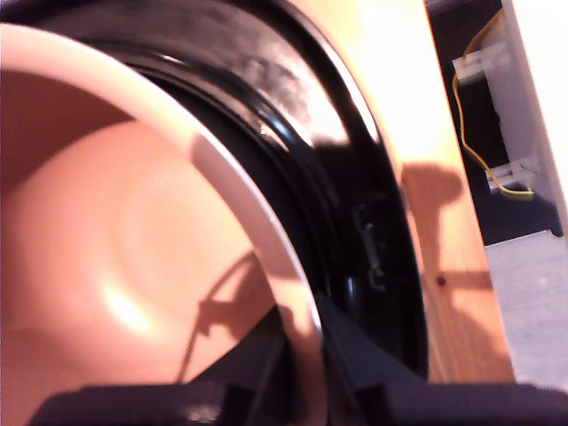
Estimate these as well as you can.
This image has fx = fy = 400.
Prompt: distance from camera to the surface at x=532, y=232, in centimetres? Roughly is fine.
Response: 74 cm

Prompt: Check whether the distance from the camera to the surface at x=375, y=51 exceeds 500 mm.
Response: no

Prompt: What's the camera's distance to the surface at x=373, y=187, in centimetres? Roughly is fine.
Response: 12 cm

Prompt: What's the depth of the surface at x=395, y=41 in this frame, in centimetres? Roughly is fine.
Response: 26 cm

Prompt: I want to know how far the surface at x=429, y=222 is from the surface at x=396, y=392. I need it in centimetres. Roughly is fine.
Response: 24 cm

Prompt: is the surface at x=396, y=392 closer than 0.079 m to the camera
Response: yes

